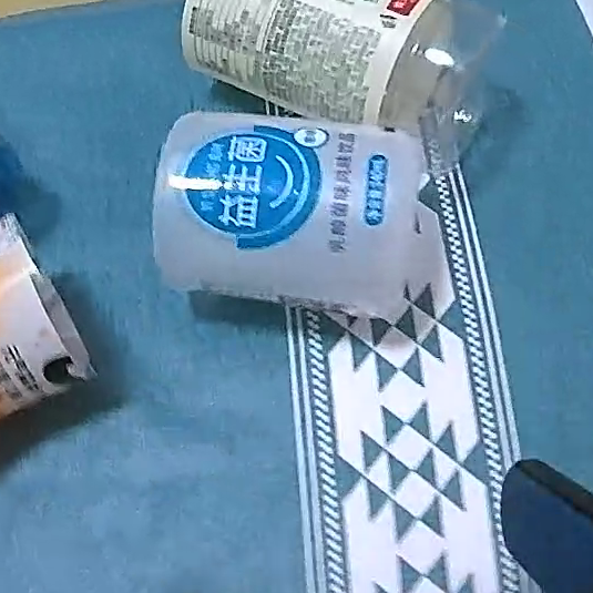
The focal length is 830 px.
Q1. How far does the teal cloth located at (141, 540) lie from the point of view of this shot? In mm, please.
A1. 251 millimeters

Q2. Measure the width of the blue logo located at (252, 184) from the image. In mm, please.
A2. 39 millimeters

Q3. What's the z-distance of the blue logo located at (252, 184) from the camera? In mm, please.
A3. 237 millimeters

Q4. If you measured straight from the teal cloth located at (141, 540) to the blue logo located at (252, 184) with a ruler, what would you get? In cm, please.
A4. 11.6 centimeters

